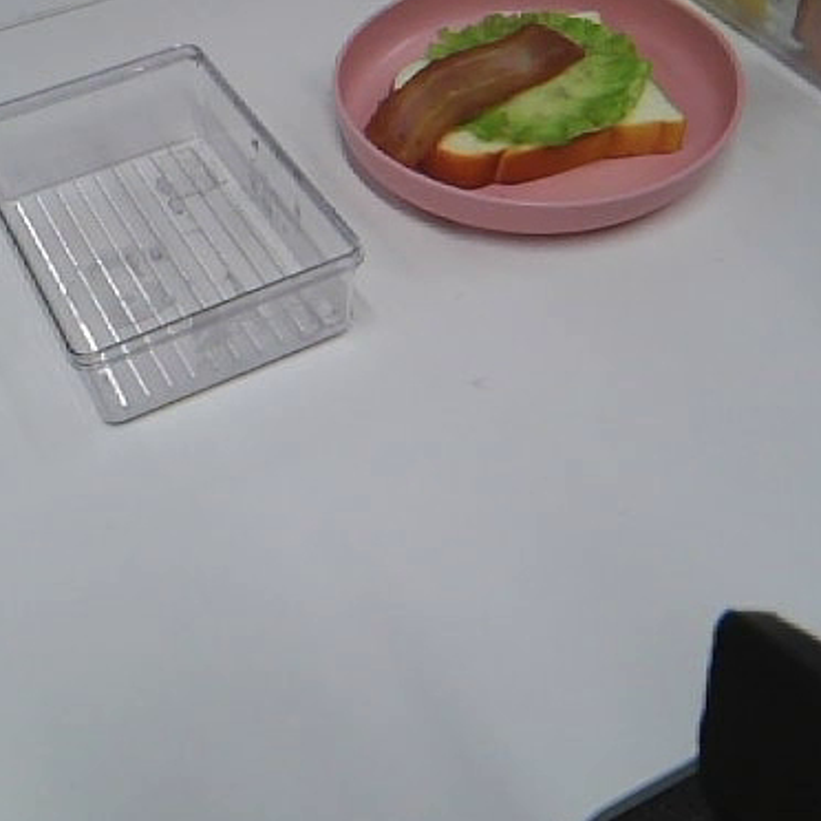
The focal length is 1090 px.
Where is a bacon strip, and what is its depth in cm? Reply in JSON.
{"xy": [455, 89], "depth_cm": 55.5}
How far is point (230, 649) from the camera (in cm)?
39.8
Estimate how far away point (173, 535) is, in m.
0.43
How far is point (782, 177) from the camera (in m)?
0.55
